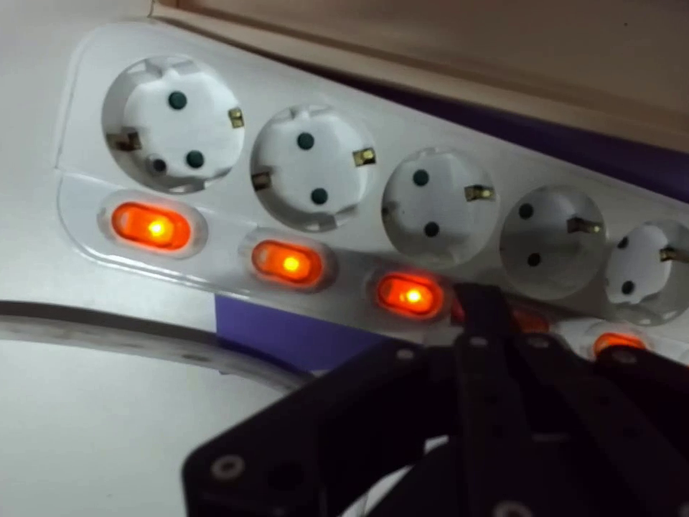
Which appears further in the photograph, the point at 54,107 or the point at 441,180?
the point at 54,107

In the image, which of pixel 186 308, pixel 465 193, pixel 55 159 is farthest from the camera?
pixel 186 308

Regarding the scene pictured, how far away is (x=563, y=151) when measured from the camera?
7.94 inches

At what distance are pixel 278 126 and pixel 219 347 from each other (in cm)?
9.4

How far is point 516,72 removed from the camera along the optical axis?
0.199 m

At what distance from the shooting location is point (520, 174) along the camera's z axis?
6.66 inches

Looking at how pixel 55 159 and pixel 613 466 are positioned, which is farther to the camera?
pixel 55 159

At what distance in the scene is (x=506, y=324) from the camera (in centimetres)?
13.7

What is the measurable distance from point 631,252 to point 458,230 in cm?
6.8

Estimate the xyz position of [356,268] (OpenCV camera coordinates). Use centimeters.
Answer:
(0.4, 0.3, 16.7)

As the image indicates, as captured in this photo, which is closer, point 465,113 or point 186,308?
point 465,113

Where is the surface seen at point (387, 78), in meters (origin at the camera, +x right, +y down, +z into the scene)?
(0.014, -0.059, 0.173)

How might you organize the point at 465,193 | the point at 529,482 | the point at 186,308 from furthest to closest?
the point at 186,308 → the point at 465,193 → the point at 529,482

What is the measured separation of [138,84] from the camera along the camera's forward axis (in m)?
0.159

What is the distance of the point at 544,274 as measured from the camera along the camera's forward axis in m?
0.182

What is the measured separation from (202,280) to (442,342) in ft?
0.260

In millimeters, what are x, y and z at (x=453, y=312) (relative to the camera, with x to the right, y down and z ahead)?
(36, 18, 173)

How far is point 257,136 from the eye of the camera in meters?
0.158

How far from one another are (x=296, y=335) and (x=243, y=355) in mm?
22

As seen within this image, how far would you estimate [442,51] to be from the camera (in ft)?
0.640

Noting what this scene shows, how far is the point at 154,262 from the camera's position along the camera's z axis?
0.162 meters

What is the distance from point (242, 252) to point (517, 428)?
0.330 ft

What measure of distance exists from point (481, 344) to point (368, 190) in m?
0.065
